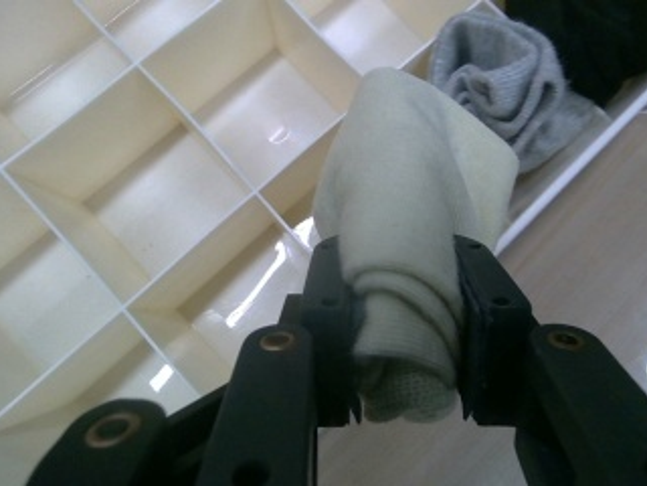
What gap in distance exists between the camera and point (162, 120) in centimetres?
19.2

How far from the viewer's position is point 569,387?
0.056 metres

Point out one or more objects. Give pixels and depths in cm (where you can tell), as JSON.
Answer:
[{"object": "black sock", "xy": [625, 31], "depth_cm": 13.2}, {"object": "grey sock", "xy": [508, 77], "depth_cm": 12.9}, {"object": "cream divided box", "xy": [100, 191], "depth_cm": 20.0}, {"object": "cream rolled sock", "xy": [413, 213]}]

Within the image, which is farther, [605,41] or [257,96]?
[257,96]

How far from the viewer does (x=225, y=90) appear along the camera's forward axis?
20.6 cm

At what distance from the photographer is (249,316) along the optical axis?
192mm

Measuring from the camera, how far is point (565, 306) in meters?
0.191

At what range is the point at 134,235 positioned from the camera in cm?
19.7

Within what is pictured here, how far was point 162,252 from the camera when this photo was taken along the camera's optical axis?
196mm

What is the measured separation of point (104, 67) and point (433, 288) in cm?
19.7

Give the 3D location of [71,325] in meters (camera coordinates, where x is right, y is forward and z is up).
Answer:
(-0.105, 0.192, -0.034)

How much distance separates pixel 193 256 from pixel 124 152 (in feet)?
0.225

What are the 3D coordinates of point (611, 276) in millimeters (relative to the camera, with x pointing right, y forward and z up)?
(134, 193, -15)

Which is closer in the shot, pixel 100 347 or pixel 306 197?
pixel 100 347

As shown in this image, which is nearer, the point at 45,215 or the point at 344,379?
the point at 344,379

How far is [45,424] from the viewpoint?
165 mm

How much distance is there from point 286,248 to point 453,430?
10.7 cm

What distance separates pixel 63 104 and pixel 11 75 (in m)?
0.021
